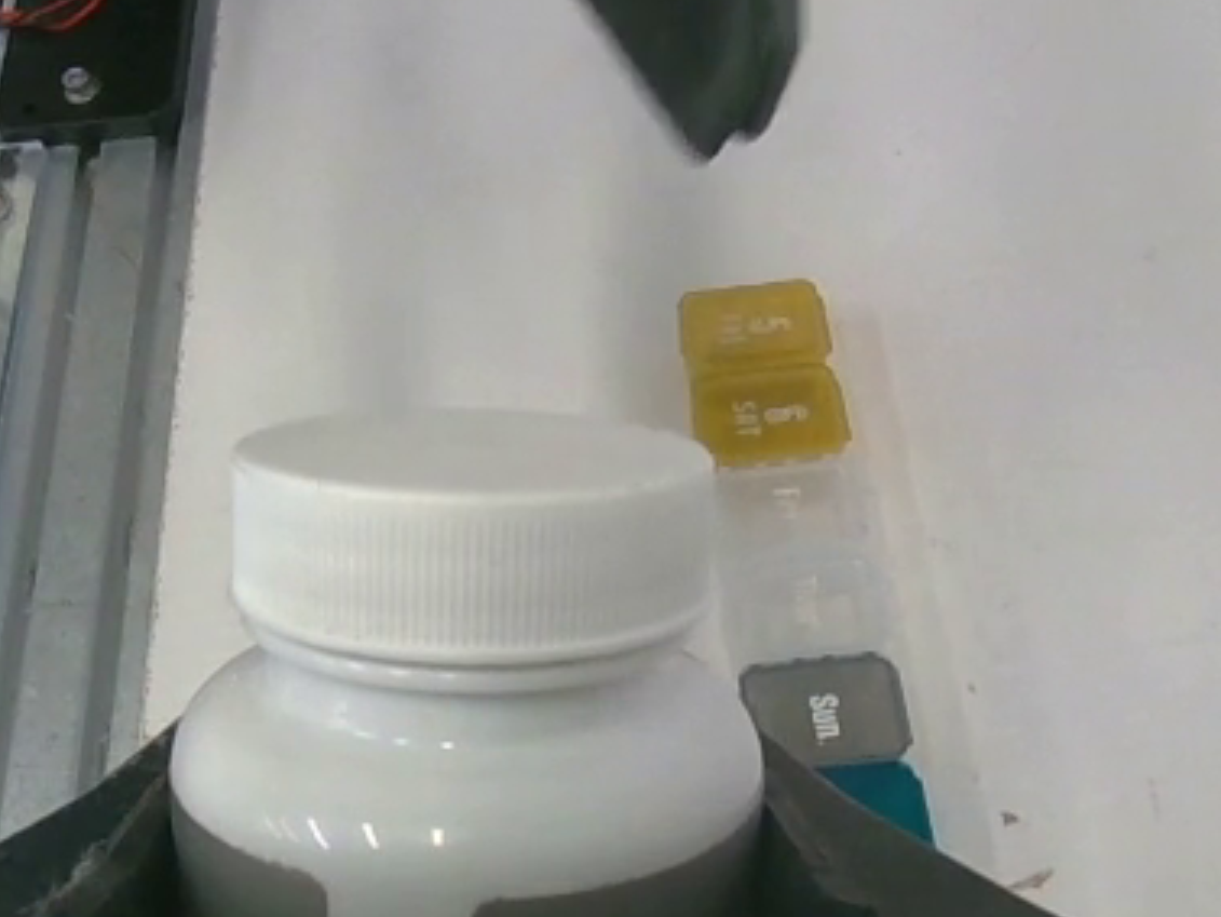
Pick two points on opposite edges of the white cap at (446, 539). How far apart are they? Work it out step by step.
Real size ~ 3.7 cm
Edges: (234, 539), (710, 539)
Size in pixels = 710 - 234 = 476 px
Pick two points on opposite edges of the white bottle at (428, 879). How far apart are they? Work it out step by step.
Real size ~ 4.6 cm
Edges: (186, 879), (746, 879)
Size in pixels = 746 - 186 = 560 px
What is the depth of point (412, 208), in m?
0.427
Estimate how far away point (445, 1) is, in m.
0.467
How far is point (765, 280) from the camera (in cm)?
39.6
